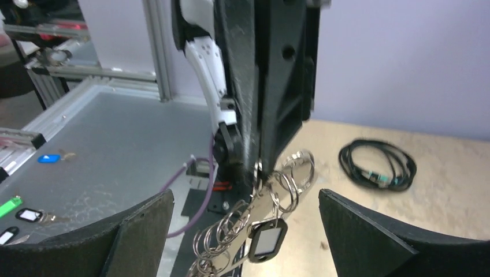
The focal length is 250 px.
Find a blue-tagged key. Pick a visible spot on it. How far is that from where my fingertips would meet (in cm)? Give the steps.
Where the fingertips would meet: at (246, 186), depth ≈ 14.8 cm
Blue-tagged key: at (46, 158), depth ≈ 55.5 cm
Ahead = object depth - fingertip depth = 55.5 - 14.8 = 40.7 cm
Right of the fingertips ≈ -45.3 cm
Down from the fingertips ≈ 1.2 cm
Distance = sqrt(ahead^2 + right^2 + down^2) = sqrt(40.7^2 + (-45.3)^2 + 1.2^2) = 60.9 cm
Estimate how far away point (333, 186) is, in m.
0.562
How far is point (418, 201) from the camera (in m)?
0.546
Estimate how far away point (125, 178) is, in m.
0.535
